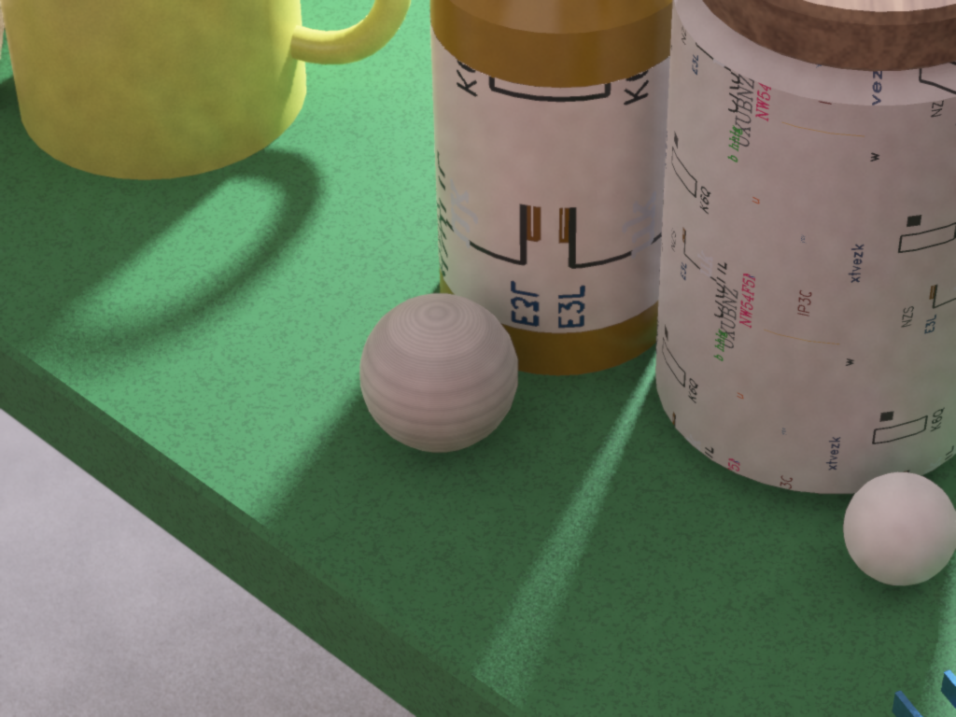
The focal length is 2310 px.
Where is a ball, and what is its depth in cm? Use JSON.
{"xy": [900, 528], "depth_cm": 53.3}
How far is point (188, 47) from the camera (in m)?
0.65
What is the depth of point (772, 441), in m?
0.56
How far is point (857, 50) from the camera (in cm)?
48.4
